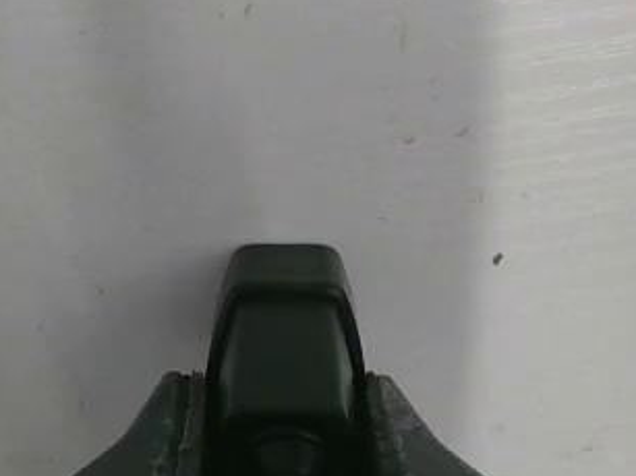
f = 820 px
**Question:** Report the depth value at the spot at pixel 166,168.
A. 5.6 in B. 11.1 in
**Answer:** A. 5.6 in

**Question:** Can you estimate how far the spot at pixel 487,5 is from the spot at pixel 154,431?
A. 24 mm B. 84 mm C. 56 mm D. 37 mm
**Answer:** B. 84 mm

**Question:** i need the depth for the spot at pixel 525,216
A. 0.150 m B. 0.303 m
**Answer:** A. 0.150 m

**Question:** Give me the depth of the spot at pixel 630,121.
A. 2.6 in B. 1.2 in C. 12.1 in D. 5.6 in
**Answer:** D. 5.6 in

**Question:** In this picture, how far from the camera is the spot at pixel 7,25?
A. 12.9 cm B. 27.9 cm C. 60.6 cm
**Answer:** A. 12.9 cm

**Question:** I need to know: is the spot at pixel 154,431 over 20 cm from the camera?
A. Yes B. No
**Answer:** B. No

